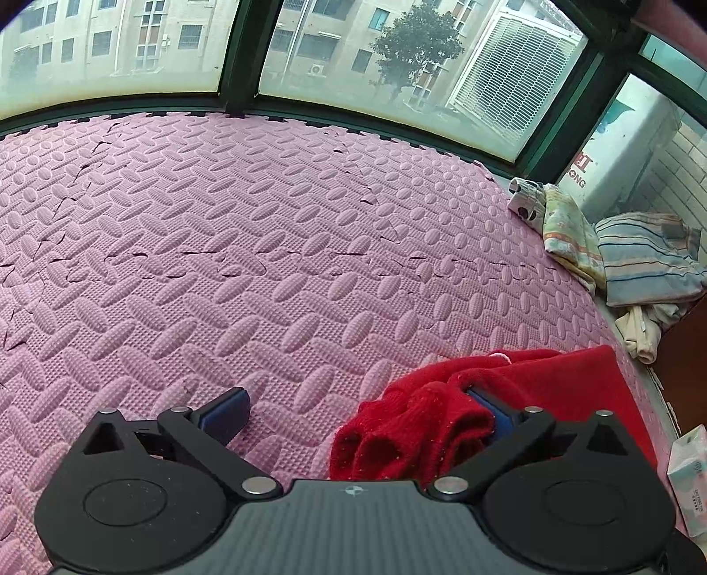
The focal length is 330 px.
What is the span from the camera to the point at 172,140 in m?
0.284

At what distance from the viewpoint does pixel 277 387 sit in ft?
0.550

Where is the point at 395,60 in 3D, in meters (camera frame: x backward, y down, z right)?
(-0.406, -0.396, 0.063)

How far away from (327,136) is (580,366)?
0.396 metres

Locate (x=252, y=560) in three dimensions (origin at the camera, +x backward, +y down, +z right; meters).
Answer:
(-0.040, 0.040, -0.016)

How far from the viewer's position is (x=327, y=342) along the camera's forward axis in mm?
196

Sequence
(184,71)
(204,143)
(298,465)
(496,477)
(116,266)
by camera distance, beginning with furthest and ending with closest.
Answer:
1. (184,71)
2. (204,143)
3. (116,266)
4. (298,465)
5. (496,477)

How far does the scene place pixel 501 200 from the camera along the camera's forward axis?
18.19 inches

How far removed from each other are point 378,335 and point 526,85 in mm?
625

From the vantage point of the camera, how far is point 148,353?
15.2cm

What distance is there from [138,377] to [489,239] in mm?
365

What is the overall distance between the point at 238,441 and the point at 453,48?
603 mm

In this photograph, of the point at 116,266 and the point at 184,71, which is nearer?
the point at 116,266

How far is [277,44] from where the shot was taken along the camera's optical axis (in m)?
0.338

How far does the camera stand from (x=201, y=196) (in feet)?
0.791

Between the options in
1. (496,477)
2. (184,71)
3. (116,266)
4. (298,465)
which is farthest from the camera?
(184,71)

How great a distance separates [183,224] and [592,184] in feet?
3.185

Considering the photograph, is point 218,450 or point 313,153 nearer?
point 218,450

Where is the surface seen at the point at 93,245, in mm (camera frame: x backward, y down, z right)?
(-176, -47, -187)

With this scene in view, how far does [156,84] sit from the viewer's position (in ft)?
1.061

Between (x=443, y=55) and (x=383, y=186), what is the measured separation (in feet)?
1.027

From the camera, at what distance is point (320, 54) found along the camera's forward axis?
0.371m

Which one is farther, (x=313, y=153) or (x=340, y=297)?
(x=313, y=153)
